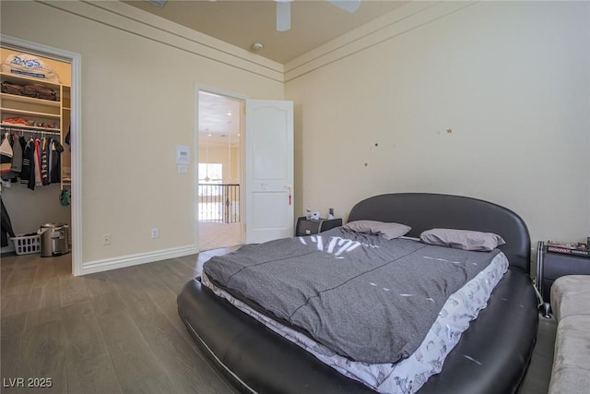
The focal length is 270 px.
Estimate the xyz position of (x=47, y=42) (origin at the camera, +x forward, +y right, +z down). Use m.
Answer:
(2.65, -2.45, -1.53)

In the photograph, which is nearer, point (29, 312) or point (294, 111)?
point (29, 312)

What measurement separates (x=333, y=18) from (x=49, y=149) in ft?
13.7

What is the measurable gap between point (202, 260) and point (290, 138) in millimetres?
2202

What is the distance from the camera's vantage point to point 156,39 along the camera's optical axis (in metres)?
3.31

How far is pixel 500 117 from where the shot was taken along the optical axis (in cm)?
245

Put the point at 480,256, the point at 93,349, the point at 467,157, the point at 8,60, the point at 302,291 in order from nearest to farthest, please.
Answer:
1. the point at 302,291
2. the point at 93,349
3. the point at 480,256
4. the point at 467,157
5. the point at 8,60

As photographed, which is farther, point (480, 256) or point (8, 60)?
point (8, 60)

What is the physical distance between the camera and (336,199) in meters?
3.85

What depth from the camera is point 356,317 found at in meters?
1.10

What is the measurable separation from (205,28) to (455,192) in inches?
144

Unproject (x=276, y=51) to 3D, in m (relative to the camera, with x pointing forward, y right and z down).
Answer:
(4.10, -0.29, -2.24)

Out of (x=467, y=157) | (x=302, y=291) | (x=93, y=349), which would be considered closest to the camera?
(x=302, y=291)

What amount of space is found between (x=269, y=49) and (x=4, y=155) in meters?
3.78

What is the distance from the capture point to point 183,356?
1.55 metres

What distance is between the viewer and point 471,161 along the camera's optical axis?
104 inches

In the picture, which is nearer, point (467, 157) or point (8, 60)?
point (467, 157)

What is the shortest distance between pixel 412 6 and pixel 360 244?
2.72 m

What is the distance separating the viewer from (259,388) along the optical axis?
106 centimetres

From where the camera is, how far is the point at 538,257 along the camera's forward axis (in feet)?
6.71

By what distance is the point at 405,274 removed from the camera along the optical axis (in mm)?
1575

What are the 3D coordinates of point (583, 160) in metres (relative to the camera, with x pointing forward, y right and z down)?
(2.07, 2.24, -0.29)

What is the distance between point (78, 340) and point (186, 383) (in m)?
0.89
